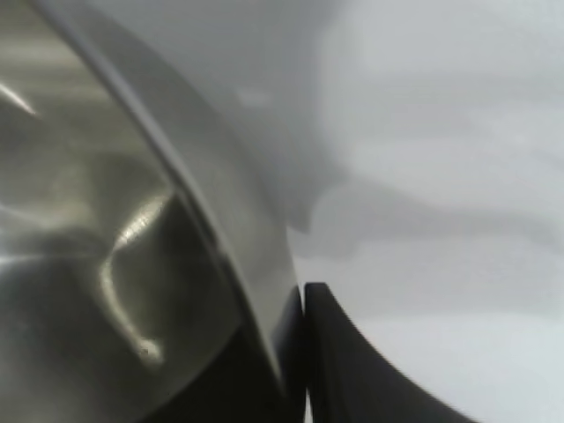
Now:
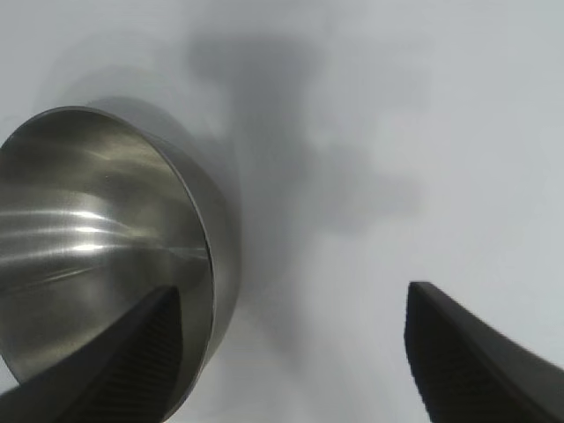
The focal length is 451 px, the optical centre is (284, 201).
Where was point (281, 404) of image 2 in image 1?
out of view
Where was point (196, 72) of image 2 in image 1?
out of view
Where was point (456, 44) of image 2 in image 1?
out of view
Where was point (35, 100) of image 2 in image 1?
out of view
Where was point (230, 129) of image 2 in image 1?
out of view
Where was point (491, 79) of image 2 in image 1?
out of view
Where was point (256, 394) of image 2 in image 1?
out of view
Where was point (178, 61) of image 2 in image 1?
out of view
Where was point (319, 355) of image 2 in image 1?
out of view
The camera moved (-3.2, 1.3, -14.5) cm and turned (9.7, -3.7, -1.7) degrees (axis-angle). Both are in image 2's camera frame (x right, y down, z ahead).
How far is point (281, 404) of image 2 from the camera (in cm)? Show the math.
In image 1: out of view, so can't triangulate
Depth by eye ≈ 27.6 cm
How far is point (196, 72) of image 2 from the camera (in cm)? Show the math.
In image 1: out of view, so can't triangulate
Depth by eye ≈ 28.8 cm
